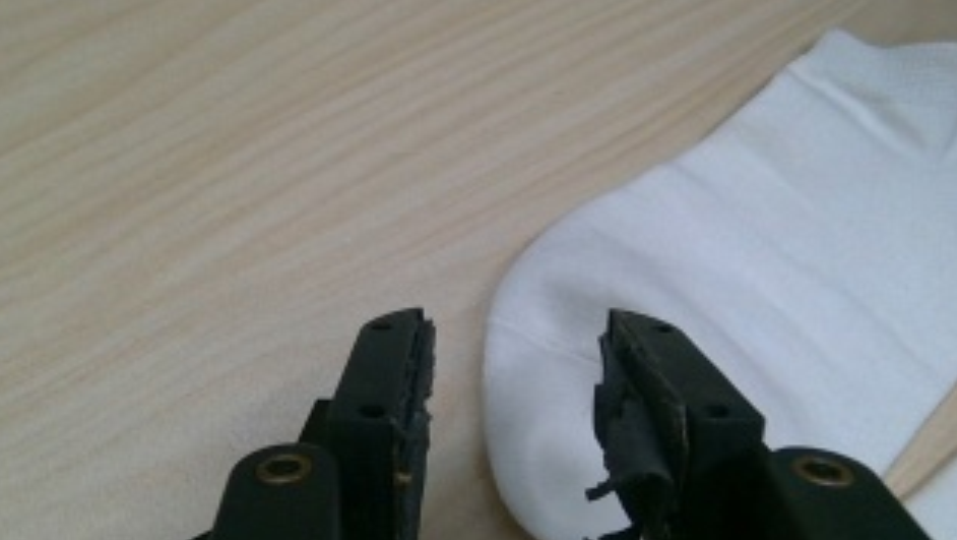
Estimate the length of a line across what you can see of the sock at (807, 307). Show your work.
Real size ≈ 8.5 cm
Edges: (697, 148), (904, 446)
Apparent size = √((904 − 697)² + (446 − 148)²) = 363 px
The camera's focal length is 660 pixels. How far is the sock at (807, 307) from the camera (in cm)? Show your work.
Depth = focal length × real size ÷ apparent size = 660 × 8.5 ÷ 363 = 15.5 cm
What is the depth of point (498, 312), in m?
0.14
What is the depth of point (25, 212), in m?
0.14
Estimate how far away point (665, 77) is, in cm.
18.2
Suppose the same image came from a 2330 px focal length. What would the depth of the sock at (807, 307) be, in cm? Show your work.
Depth = focal length × real size ÷ apparent size = 2330 × 8.5 ÷ 363 = 54.6 cm
